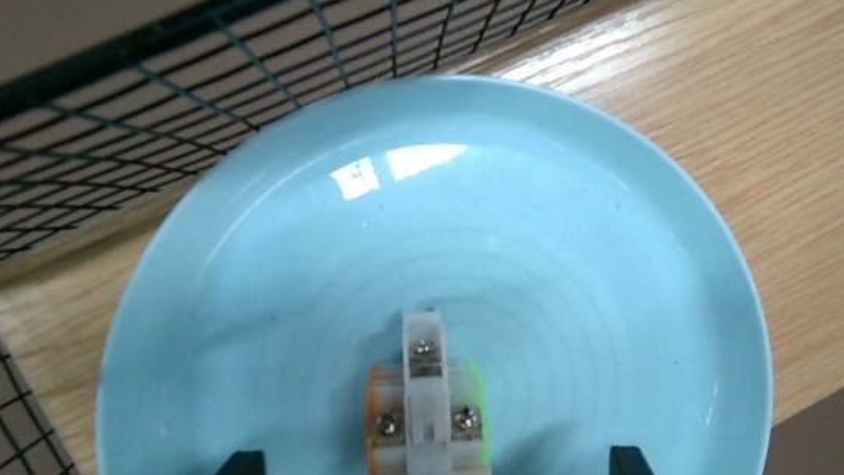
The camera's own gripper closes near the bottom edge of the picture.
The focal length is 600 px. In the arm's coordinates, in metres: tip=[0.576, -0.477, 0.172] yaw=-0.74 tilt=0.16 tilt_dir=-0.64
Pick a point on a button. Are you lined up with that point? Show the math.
Button: at (427, 441)
Spot straight below the gripper: (440, 463)
Error right in the picture ≈ -0.004 m
Error up in the picture ≈ 0.015 m
Picture right, in the arm's axes = (cos(yaw), sin(yaw)) = (cos(-0.74), sin(-0.74)) = (0.738, -0.674)
Picture up, in the arm's axes = (-sin(yaw), cos(yaw)) = (0.674, 0.738)
Move = error right × picture right + error up × picture up = -0.004 × (0.738, -0.674) + 0.015 × (0.674, 0.738) = (0.007, 0.014) m
Target = tip + move = (0.576, -0.477) + (0.007, 0.014) = (0.583, -0.463) m
Length of the move = √(0.007² + 0.014²) = 0.016 m
Lined up (within 0.02 m)? 0.016 < 0.02, so yes
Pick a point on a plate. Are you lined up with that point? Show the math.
Plate: at (256, 323)
Spot straight below the gripper: (440, 463)
Error right in the picture ≈ -0.050 m
Error up in the picture ≈ 0.038 m
Picture right, in the arm's axes = (cos(yaw), sin(yaw)) = (cos(-0.74), sin(-0.74)) = (0.738, -0.674)
Picture up, in the arm's axes = (-sin(yaw), cos(yaw)) = (0.674, 0.738)
Move = error right × picture right + error up × picture up = -0.050 × (0.738, -0.674) + 0.038 × (0.674, 0.738) = (-0.011, 0.062) m
Target = tip + move = (0.576, -0.477) + (-0.011, 0.062) = (0.565, -0.415) m
Length of the move = √((-0.011)² + 0.062²) = 0.063 m
Lined up (within 0.02 m)? 0.063 ≥ 0.02, so no
